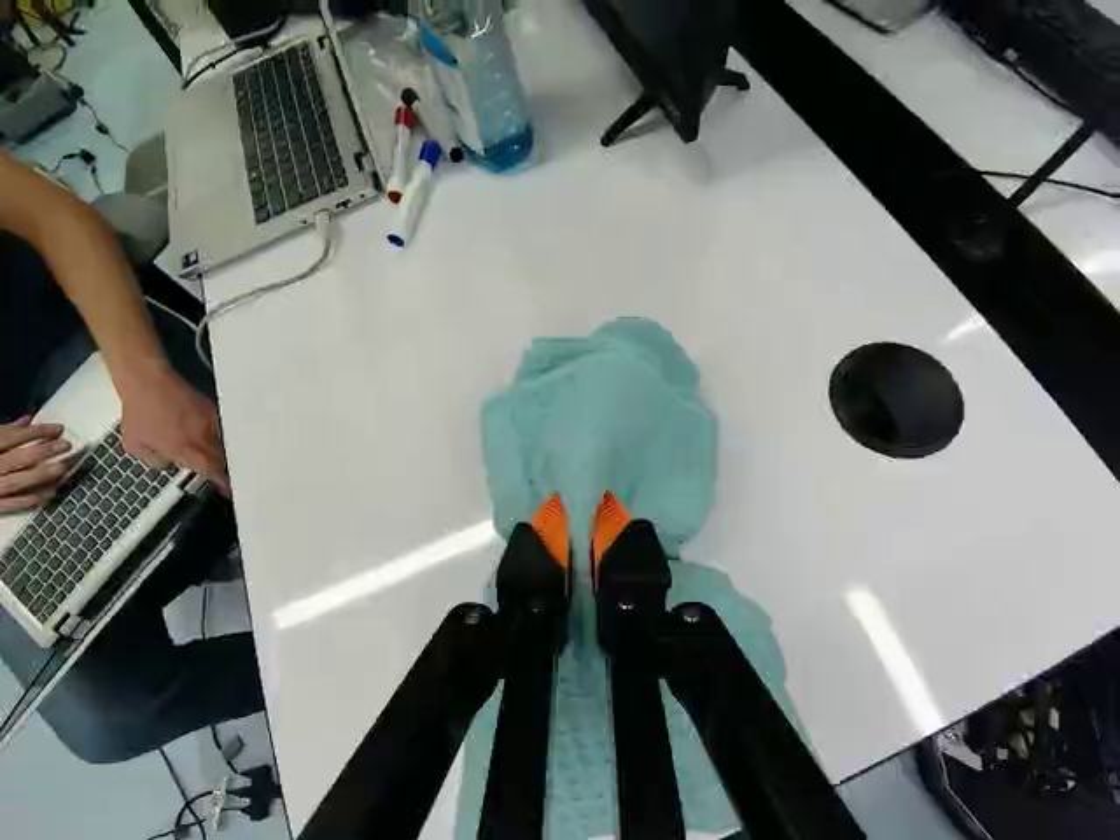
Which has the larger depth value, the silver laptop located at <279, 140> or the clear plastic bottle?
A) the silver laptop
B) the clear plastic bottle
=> A
